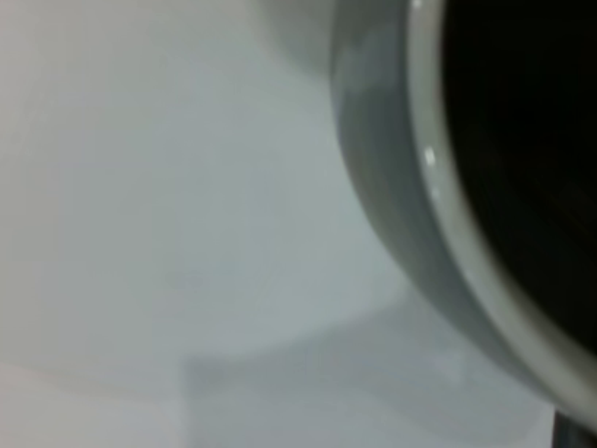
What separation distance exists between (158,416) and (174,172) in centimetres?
5.0

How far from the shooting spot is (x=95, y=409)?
0.183 m

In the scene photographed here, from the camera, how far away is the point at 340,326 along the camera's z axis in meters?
0.177

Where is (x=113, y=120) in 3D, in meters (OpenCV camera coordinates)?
(-0.036, -0.020, 0.175)

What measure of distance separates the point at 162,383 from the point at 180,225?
0.033 metres

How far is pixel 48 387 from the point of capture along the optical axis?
183mm

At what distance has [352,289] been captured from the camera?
17.6 cm

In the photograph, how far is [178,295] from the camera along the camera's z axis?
178 mm

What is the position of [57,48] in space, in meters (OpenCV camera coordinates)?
(-0.046, -0.034, 0.174)

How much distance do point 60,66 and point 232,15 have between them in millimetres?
35

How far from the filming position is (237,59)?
17.2cm

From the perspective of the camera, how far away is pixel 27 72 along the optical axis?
175 millimetres

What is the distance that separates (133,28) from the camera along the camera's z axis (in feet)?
0.567

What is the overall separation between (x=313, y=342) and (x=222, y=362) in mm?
19

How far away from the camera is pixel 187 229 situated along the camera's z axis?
6.95 inches

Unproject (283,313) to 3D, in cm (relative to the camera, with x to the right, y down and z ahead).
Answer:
(-0.3, 1.8, 17.8)

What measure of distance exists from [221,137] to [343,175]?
0.98 inches

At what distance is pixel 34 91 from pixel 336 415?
0.287 ft
